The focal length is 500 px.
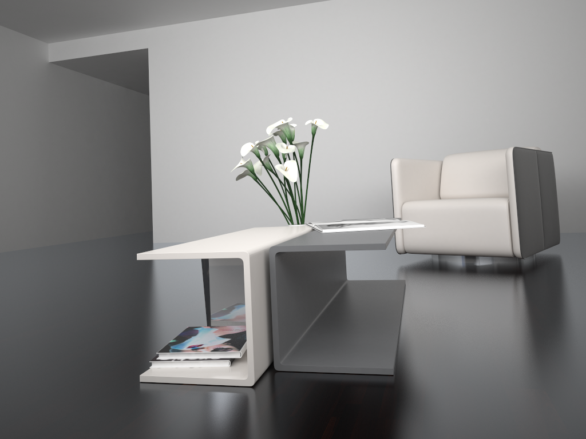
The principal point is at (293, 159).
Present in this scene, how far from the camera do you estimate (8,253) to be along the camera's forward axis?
17.2 ft

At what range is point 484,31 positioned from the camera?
4882 millimetres

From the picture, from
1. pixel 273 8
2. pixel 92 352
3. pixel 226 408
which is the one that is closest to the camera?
pixel 226 408

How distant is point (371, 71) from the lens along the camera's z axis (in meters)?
5.16

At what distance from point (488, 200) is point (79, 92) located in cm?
573

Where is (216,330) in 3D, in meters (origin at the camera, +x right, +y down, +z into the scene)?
(-0.23, 0.52, 1.51)

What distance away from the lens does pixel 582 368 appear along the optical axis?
120 cm

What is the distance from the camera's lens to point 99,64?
254 inches

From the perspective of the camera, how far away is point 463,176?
3499mm

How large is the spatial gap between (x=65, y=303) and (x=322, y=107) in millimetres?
3460

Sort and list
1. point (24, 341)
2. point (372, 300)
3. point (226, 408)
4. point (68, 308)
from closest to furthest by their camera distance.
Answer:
1. point (226, 408)
2. point (24, 341)
3. point (372, 300)
4. point (68, 308)

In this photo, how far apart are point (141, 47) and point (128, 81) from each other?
1652 millimetres

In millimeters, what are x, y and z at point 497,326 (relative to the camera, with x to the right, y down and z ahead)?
(648, 531, 1600)

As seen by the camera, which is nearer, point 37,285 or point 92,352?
point 92,352

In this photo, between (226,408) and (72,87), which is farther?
(72,87)

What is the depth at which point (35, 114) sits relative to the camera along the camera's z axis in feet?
19.7

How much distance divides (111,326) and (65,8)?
434 centimetres

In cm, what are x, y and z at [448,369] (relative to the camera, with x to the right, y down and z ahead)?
(38, 52, 123)

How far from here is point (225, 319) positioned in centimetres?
160

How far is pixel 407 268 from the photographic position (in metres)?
2.88

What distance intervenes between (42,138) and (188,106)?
6.29 ft

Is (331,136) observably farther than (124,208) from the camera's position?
No

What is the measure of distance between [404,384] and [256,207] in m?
4.30
